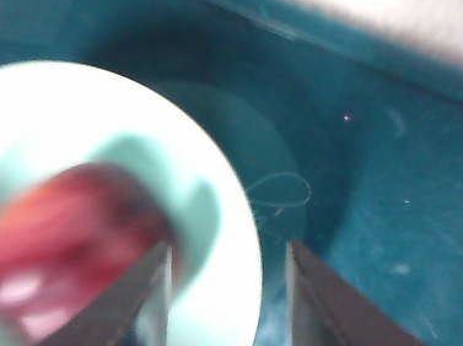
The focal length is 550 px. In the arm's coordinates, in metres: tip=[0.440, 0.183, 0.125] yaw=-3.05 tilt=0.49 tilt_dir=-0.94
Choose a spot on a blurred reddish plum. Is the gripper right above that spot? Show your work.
Blurred reddish plum: pixel (64, 253)
Going straight down, the gripper lands at: (257, 241)
Gap right in the picture ~ -0.059 m
Gap up in the picture ~ -0.007 m
Picture right, in the arm's axes = (cos(yaw), sin(yaw)) = (cos(-3.05), sin(-3.05)) = (-0.996, -0.091)
Picture up, in the arm's axes = (-sin(yaw), cos(yaw)) = (0.091, -0.996)
Move = gap right * picture right + gap up * picture up = -0.059 * (-0.996, -0.091) + (-0.007) * (0.091, -0.996) = (0.058, 0.012) m
New position = tip + move = (0.440, 0.183) + (0.058, 0.012) = (0.498, 0.195) m
Distance to move = sqrt(0.058**2 + 0.012**2) = 0.059 m
Lined up (within 0.02 m)? 0.059 >= 0.02, so no
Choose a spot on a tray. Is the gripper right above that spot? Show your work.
Tray: pixel (412, 192)
Going straight down, the gripper lands at: (257, 241)
Gap right in the picture ~ 0.043 m
Gap up in the picture ~ 0.012 m
Picture right, in the arm's axes = (cos(yaw), sin(yaw)) = (cos(-3.05), sin(-3.05)) = (-0.996, -0.091)
Picture up, in the arm's axes = (-sin(yaw), cos(yaw)) = (0.091, -0.996)
Move = gap right * picture right + gap up * picture up = 0.043 * (-0.996, -0.091) + 0.012 * (0.091, -0.996) = (-0.042, -0.016) m
New position = tip + move = (0.440, 0.183) + (-0.042, -0.016) = (0.398, 0.167) m
Distance to move = sqrt((-0.042)**2 + (-0.016)**2) = 0.045 m
Lined up (within 0.02 m)? 0.045 >= 0.02, so no
